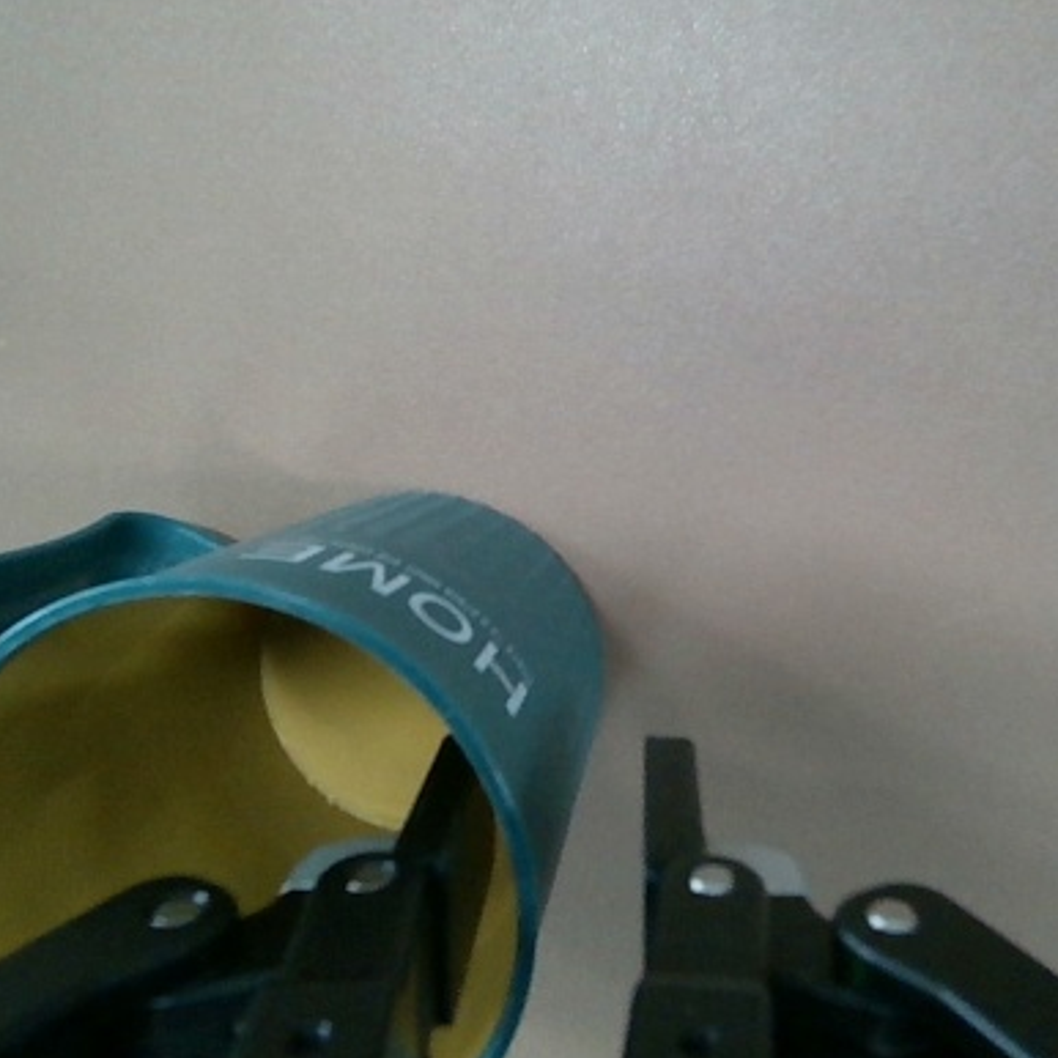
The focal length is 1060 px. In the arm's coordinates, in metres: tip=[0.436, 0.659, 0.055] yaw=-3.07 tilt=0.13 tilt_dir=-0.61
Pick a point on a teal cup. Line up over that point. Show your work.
Teal cup: at (404, 590)
Going straight down, the gripper lands at: (573, 801)
Error right in the image ≈ -0.021 m
Error up in the image ≈ 0.037 m
Image right, in the arm's axes = (cos(yaw), sin(yaw)) = (cos(-3.07), sin(-3.07)) = (-0.997, -0.072)
Image up, in the arm's axes = (-sin(yaw), cos(yaw)) = (0.072, -0.997)
Move = error right × image right + error up × image up = -0.021 × (-0.997, -0.072) + 0.037 × (0.072, -0.997) = (0.024, -0.035) m
Target = tip + move = (0.436, 0.659) + (0.024, -0.035) = (0.460, 0.624) m
Length of the move = √(0.024² + (-0.035)²) = 0.042 m
Already lined up (within 0.02 m)? 0.042 ≥ 0.02, so no
